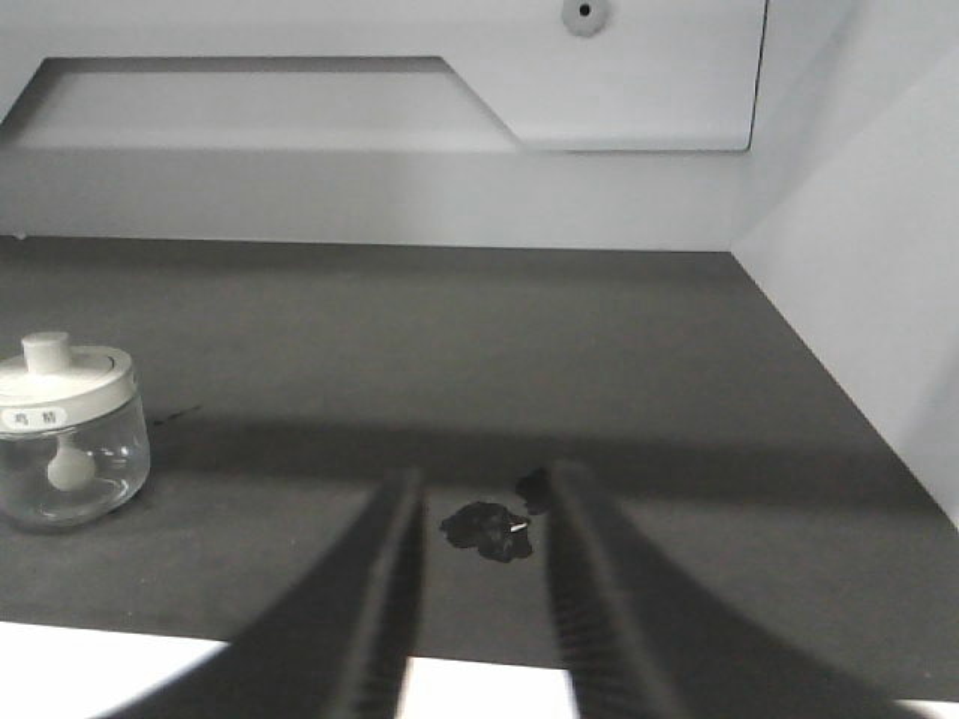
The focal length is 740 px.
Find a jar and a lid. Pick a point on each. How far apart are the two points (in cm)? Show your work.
Jar: pixel (75, 445), depth ≈ 39.4 cm
Lid: pixel (62, 385), depth ≈ 39.4 cm
Gap across the image ≈ 3.3 cm
Depth gap = 39.4 − 39.4 = 0.0 cm
Straight-line distance = √(gap across the image² + depth gap²) = √(3.3² + 0.0²) = 3.3 cm
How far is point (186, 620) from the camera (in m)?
0.35
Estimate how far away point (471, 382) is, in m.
0.59
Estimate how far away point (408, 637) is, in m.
0.10
